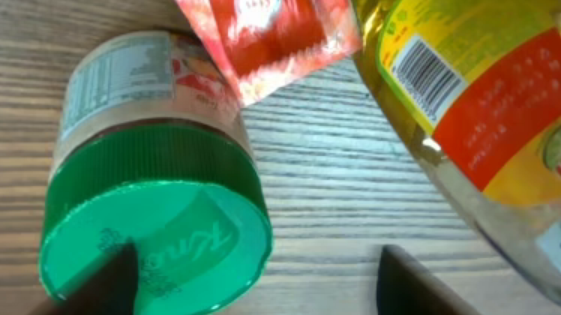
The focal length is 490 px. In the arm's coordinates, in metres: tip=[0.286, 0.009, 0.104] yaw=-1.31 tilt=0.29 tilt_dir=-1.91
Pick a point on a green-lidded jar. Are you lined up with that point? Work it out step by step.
Green-lidded jar: pixel (156, 182)
Where the gripper would land: (195, 50)
Gap right in the image: about -0.018 m
Gap up in the image: about -0.005 m
Image right, in the arm's axes = (cos(yaw), sin(yaw)) = (cos(-1.31), sin(-1.31)) = (0.258, -0.966)
Image up, in the arm's axes = (-sin(yaw), cos(yaw)) = (0.966, 0.258)
Move = gap right * image right + gap up * image up = -0.018 * (0.258, -0.966) + (-0.005) * (0.966, 0.258) = (-0.009, 0.016) m
Target = tip + move = (0.286, 0.009) + (-0.009, 0.016) = (0.277, 0.025) m
Length of the move = sqrt((-0.009)^2 + 0.016^2) = 0.018 m
Lined up (within 0.02 m)? 0.018 < 0.02, so yes
